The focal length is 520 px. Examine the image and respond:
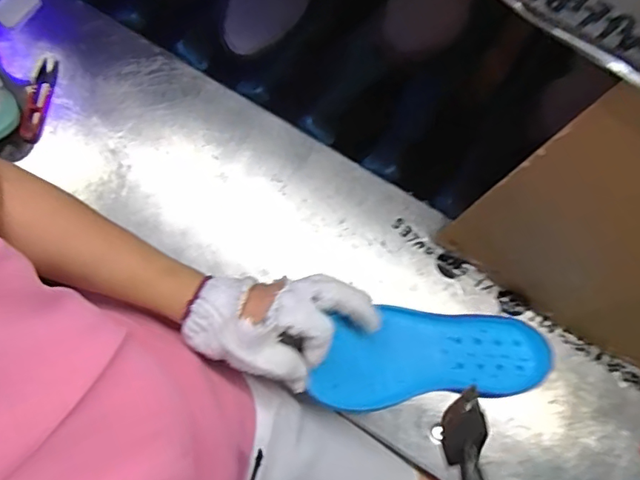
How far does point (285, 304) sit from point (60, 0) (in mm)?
491

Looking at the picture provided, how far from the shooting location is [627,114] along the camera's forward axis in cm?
29.5

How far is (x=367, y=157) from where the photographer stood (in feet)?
2.128

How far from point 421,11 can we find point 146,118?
327 mm

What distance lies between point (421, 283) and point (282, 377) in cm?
20.6

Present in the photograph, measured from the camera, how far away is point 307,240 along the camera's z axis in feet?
1.847

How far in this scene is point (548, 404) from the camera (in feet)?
1.757

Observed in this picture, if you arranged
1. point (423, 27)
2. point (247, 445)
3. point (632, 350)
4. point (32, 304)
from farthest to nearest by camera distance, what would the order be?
1. point (423, 27)
2. point (632, 350)
3. point (247, 445)
4. point (32, 304)

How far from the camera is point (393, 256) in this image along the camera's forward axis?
563 mm

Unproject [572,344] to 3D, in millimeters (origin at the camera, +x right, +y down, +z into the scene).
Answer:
(260, 107, 551)

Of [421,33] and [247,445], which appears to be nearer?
[247,445]

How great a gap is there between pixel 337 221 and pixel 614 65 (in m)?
0.337

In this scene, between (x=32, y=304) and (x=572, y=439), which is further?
(x=572, y=439)

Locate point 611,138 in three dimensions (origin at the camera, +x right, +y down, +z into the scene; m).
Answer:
(0.171, -0.060, 0.317)

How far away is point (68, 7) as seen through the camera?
60.6cm

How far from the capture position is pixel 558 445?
53.0cm

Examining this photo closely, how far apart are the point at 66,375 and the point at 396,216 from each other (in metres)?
0.392

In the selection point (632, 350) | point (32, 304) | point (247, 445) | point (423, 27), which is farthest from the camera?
point (423, 27)

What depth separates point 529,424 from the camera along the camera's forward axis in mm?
532

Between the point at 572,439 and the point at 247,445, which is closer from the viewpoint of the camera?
the point at 247,445

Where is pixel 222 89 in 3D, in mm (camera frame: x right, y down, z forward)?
(-113, -175, 595)

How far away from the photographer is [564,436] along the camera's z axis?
0.531 meters

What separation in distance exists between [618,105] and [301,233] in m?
0.333
